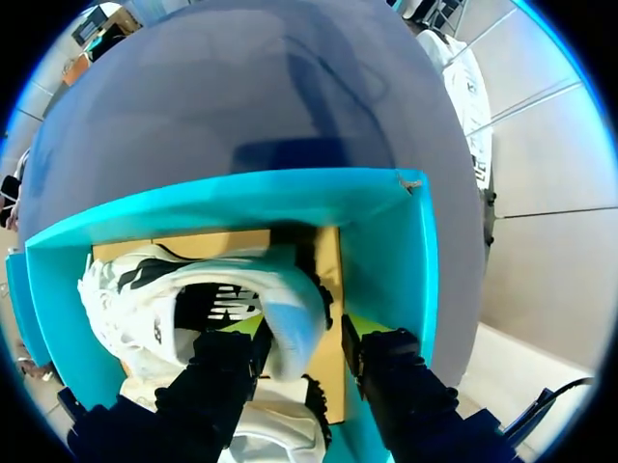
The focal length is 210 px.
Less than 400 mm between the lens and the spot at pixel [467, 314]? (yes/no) yes
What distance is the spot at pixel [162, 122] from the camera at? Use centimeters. 19.3 cm from the camera.
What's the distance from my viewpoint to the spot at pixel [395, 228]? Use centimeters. I'd estimate 9.0 cm.
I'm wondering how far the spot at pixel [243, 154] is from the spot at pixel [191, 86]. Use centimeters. roughly 15.7 cm
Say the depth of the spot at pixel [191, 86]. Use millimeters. 196 mm.
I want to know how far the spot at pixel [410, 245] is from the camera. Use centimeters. 7.7 cm, roughly.
